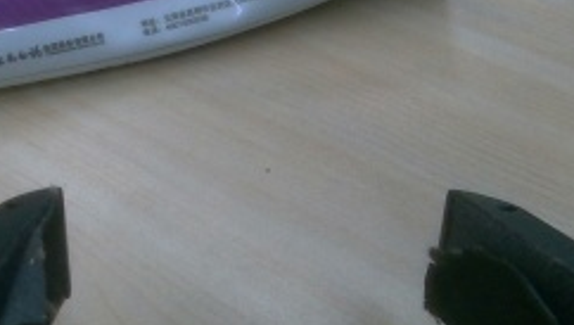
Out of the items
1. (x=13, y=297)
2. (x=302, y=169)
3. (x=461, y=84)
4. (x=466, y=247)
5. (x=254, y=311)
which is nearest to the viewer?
(x=13, y=297)

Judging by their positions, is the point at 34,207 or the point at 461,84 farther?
the point at 461,84

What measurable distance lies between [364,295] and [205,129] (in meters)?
0.06

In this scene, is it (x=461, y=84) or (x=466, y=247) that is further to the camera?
(x=461, y=84)

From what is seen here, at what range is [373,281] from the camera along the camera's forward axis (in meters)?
0.13

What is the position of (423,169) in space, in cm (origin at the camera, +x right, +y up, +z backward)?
(3.6, -0.2, -14.9)

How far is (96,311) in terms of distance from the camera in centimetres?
11.9

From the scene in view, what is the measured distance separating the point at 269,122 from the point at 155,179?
3.7cm

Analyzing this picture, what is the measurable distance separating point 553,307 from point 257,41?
119 millimetres

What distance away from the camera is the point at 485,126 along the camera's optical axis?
6.25 inches

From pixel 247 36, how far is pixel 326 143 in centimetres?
4.6

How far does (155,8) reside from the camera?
0.14 metres

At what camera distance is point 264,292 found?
0.13m

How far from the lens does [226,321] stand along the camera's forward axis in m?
0.12

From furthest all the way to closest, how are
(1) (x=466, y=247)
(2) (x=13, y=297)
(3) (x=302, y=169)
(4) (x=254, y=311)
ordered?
(3) (x=302, y=169) > (4) (x=254, y=311) > (1) (x=466, y=247) > (2) (x=13, y=297)

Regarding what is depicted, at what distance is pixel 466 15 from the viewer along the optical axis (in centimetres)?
18.1

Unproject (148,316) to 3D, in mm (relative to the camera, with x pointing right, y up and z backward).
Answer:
(-34, -37, -120)

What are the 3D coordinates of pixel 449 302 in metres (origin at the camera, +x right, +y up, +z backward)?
(0.028, -0.024, -0.094)

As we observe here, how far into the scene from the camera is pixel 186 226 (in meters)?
0.13

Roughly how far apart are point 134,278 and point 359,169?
6.7 cm

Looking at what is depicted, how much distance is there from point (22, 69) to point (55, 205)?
0.232ft

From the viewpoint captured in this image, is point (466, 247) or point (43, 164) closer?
point (466, 247)

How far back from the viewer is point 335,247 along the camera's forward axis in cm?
13.5
